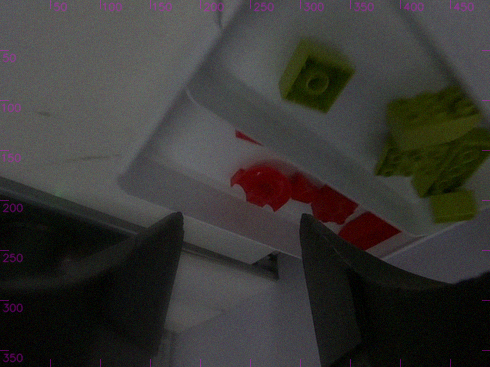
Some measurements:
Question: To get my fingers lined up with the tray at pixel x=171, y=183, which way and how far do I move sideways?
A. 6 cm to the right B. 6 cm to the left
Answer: B.

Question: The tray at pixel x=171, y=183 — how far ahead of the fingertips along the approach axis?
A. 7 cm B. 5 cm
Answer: A.

